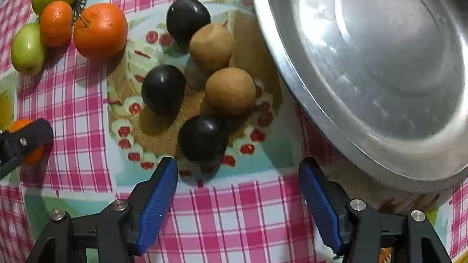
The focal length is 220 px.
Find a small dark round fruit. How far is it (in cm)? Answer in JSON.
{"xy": [163, 85], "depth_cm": 11.1}
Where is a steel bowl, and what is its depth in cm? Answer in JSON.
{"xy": [375, 33], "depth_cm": 13.4}
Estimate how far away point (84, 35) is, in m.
0.109
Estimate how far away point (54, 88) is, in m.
0.138
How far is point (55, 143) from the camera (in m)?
0.131
